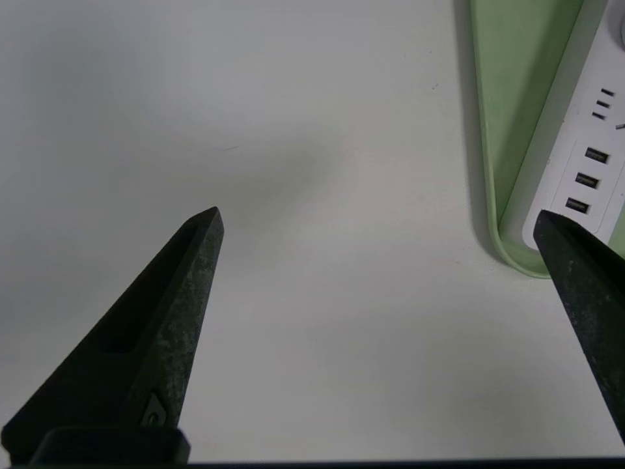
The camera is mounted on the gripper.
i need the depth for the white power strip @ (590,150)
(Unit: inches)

8.2 in

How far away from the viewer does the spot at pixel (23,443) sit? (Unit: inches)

2.5 in

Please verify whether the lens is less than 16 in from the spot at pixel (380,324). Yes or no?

Yes

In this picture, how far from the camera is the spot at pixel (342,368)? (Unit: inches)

10.0 in

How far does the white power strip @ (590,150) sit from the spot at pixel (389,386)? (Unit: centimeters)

17.5 cm

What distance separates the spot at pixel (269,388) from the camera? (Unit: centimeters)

25.8 cm

